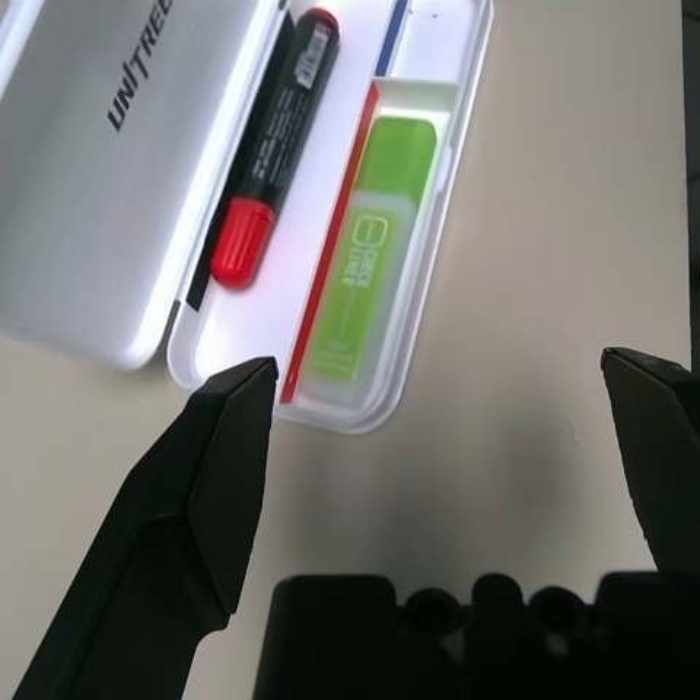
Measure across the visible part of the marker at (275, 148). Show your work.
True span ~ 1.6 cm
Edges: (257, 141), (298, 157)
Apparent span = sqrt((298 - 257)**2 + (157 - 141)**2) = 44 px
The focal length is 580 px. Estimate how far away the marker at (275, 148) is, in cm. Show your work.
Distance from the camera = focal length * true span / apparent span = 580 * 1.6 / 44 = 21.1 cm
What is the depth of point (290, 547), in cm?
19.3
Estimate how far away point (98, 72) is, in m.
0.169
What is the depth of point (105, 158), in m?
0.175
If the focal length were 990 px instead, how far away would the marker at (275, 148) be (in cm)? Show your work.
Distance from the camera = focal length * true span / apparent span = 990 * 1.6 / 44 = 36.0 cm
